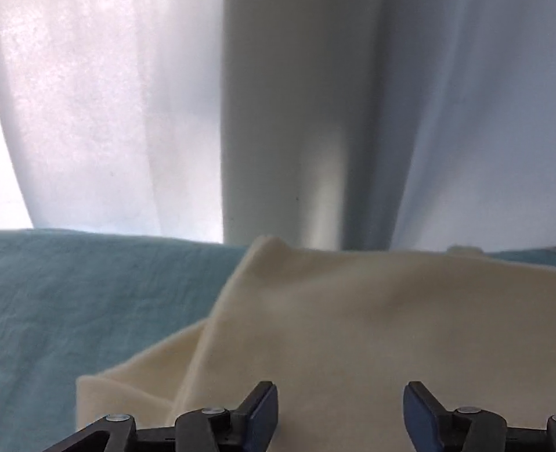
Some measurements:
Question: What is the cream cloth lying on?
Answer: The cream cloth is lying on a teal fabric surface.

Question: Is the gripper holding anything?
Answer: Nothing visible between its fingers

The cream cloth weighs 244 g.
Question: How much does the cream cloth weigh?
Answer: The cream cloth weighs 244 g.

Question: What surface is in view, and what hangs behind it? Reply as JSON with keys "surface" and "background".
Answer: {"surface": "teal fabric", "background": "pale curtain"}

Question: From the camera's point of view, is the spot at pixel [537, 238] or the cream garment at [452, 343] farther away?
Answer: The spot at pixel [537, 238]

